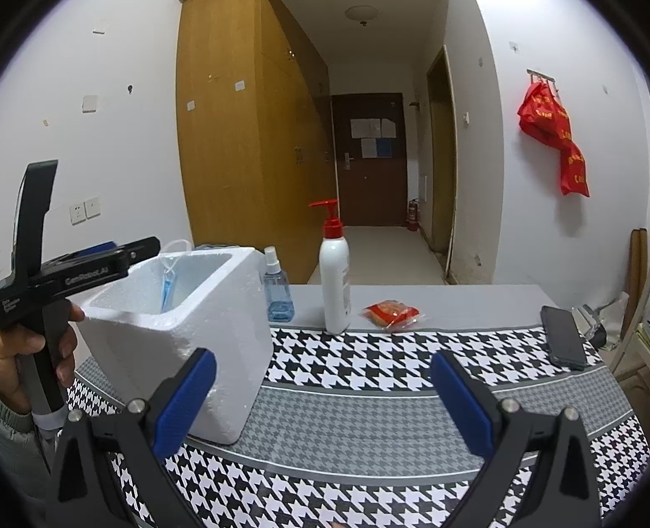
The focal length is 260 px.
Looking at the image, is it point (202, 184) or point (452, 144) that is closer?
point (202, 184)

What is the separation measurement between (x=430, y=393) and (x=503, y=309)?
0.26 meters

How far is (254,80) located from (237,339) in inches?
57.17

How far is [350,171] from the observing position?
366.4 cm

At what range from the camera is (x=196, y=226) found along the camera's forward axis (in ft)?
5.14

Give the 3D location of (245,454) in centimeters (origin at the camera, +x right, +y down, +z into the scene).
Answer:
(-8.3, 19.6, 20.4)

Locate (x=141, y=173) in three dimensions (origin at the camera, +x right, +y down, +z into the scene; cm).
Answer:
(-100.5, -51.1, 109.3)

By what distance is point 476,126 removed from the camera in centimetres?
123.3

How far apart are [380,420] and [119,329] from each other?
27.4 centimetres

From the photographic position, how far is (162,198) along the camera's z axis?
1285 mm

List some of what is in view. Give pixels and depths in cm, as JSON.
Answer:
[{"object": "houndstooth counter", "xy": [364, 368], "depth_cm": 32.0}]

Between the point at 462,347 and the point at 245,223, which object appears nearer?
the point at 462,347

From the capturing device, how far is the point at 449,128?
216.0cm

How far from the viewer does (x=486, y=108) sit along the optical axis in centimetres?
102.5

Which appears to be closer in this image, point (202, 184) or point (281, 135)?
point (202, 184)

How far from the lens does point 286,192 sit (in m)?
1.74

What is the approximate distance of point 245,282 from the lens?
274mm

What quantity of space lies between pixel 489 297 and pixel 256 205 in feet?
4.25
